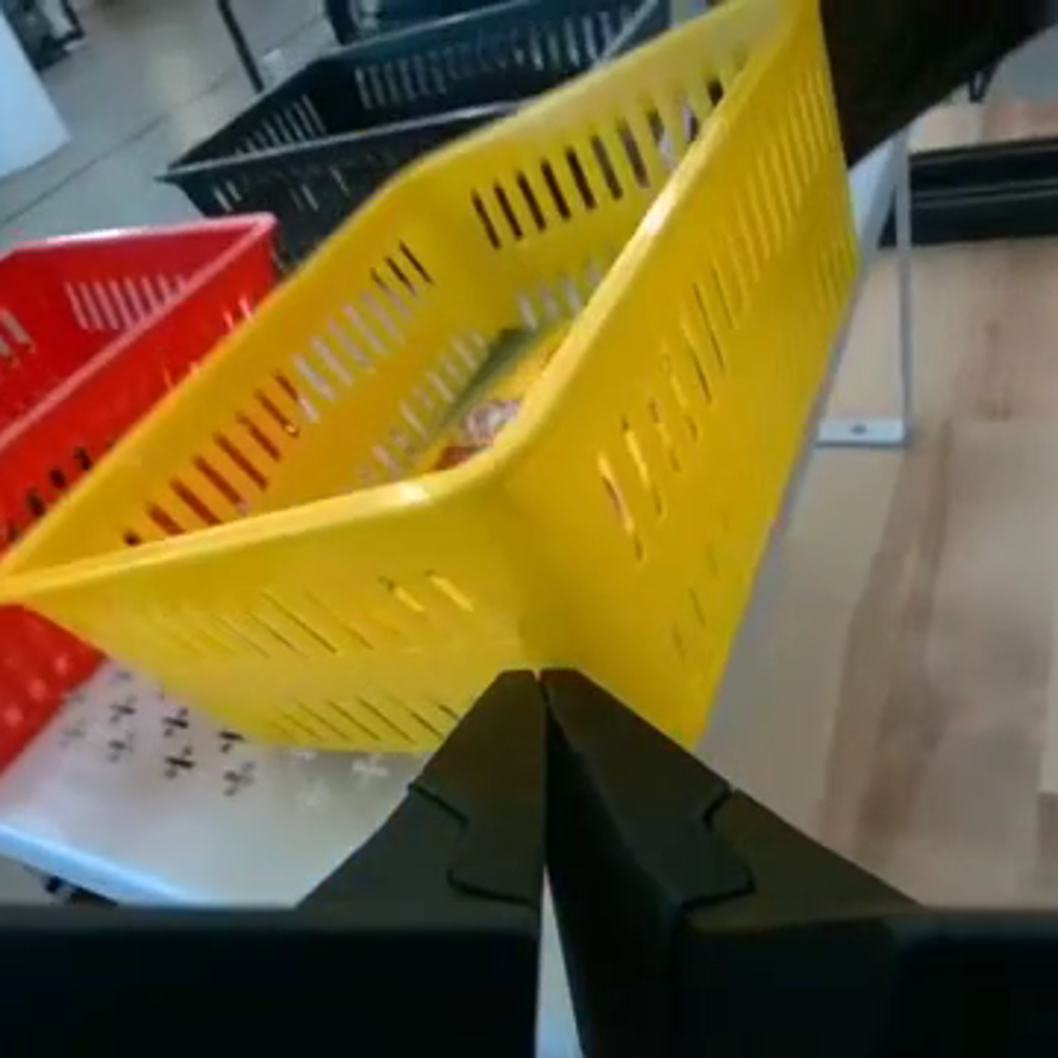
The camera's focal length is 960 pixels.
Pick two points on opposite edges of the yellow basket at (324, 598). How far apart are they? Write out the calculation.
Physical size ~ 15.5 cm
Edges: (255, 737), (841, 168)
Size in pixels = sqrt((841 - 255)**2 + (737 - 168)**2) = 817 px
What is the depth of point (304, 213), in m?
0.313
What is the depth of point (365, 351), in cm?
21.2
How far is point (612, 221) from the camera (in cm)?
21.7
